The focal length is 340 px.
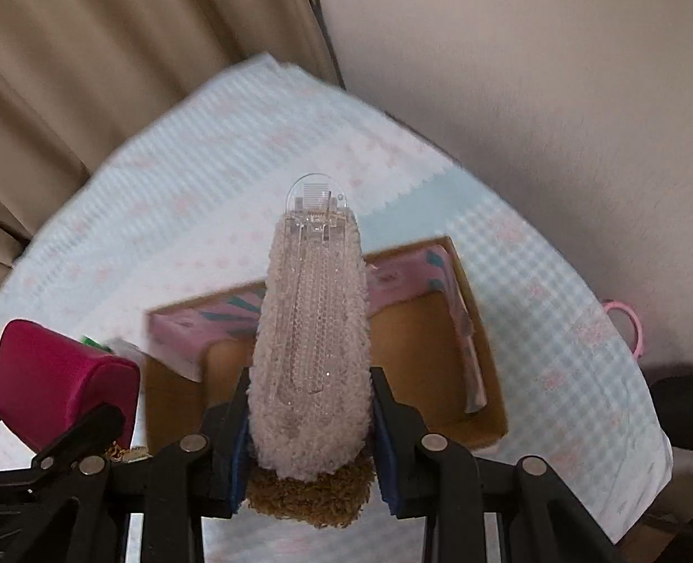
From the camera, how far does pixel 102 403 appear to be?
12.2 centimetres

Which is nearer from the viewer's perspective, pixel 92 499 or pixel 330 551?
pixel 92 499

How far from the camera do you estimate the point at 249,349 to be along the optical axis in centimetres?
38.3

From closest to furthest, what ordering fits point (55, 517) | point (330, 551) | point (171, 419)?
point (55, 517) < point (330, 551) < point (171, 419)

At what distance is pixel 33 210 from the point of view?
0.604 meters

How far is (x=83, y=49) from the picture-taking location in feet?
1.467

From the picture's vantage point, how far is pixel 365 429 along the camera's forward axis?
0.303 ft

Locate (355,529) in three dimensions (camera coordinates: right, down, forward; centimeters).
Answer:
(1.6, 24.2, 27.3)

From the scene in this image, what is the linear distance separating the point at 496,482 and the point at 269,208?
455mm

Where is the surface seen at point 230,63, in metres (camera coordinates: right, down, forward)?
(-0.275, -0.555, 0.704)

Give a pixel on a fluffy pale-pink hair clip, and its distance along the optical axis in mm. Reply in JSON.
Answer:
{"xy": [313, 355], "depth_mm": 107}

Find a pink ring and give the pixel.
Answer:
(627, 324)

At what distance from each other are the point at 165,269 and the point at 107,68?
0.534 meters

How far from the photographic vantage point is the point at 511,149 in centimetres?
48.8

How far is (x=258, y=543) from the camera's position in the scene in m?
0.282

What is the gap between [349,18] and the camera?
58.9cm

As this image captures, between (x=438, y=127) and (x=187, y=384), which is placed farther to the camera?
(x=438, y=127)

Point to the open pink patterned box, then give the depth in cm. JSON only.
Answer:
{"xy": [470, 355], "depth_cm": 26.8}

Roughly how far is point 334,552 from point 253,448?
28.6 centimetres

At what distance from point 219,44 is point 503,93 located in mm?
653
